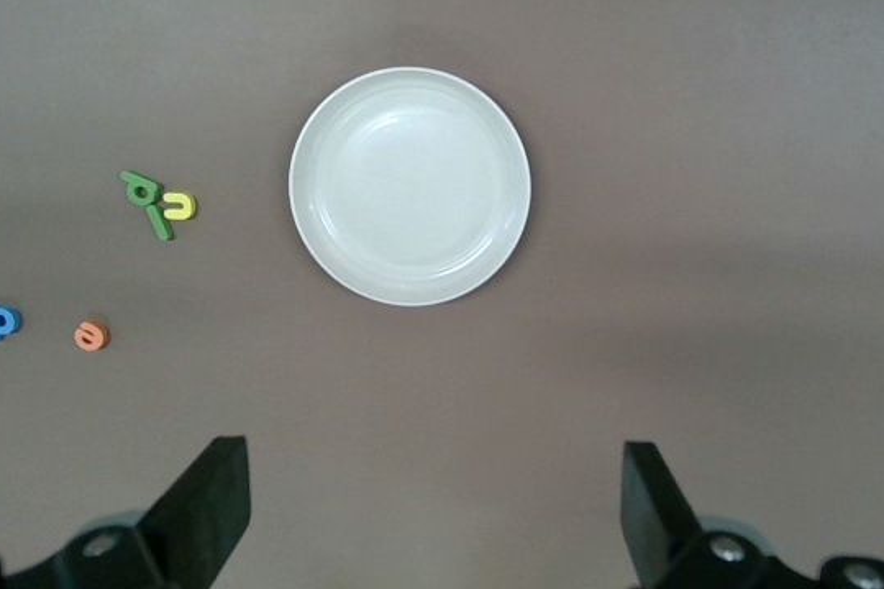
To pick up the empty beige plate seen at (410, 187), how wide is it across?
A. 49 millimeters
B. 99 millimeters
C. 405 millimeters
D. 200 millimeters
D
